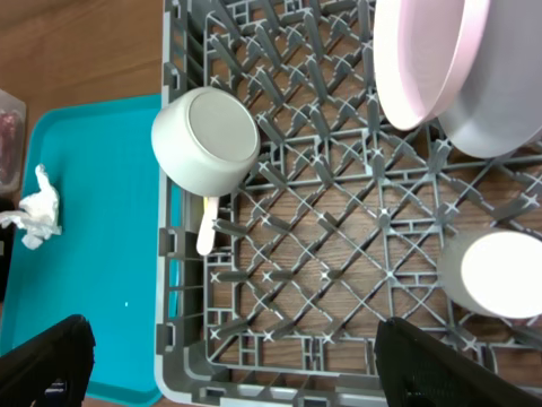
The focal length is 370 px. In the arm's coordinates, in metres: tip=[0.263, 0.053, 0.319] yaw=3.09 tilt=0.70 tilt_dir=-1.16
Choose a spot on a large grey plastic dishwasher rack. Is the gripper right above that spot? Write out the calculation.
Large grey plastic dishwasher rack: pixel (353, 199)
Spot straight below the gripper: (341, 287)
Offset right in the picture ≈ 0.018 m
Offset up in the picture ≈ 0.093 m
Picture right, in the arm's axes = (cos(yaw), sin(yaw)) = (cos(3.09), sin(3.09)) = (-0.999, 0.052)
Picture up, in the arm's axes = (-sin(yaw), cos(yaw)) = (-0.052, -0.999)
Move = offset right × picture right + offset up × picture up = 0.018 × (-0.999, 0.052) + 0.093 × (-0.052, -0.999) = (-0.023, -0.092) m
Goal = tip + move = (0.263, 0.053) + (-0.023, -0.092) = (0.240, -0.039) m
Distance to move = √((-0.023)² + (-0.092)²) = 0.095 m
Lined up (within 0.02 m)? 0.095 ≥ 0.02, so no
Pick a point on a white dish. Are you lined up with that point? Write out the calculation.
White dish: pixel (429, 29)
Spot straight below the gripper: (341, 287)
Offset right in the picture ≈ 0.093 m
Offset up in the picture ≈ 0.228 m
Picture right, in the arm's axes = (cos(yaw), sin(yaw)) = (cos(3.09), sin(3.09)) = (-0.999, 0.052)
Picture up, in the arm's axes = (-sin(yaw), cos(yaw)) = (-0.052, -0.999)
Move = offset right × picture right + offset up × picture up = 0.093 × (-0.999, 0.052) + 0.228 × (-0.052, -0.999) = (-0.105, -0.223) m
Goal = tip + move = (0.263, 0.053) + (-0.105, -0.223) = (0.158, -0.170) m
Distance to move = √((-0.105)² + (-0.223)²) = 0.246 m
Lined up (within 0.02 m)? 0.246 ≥ 0.02, so no
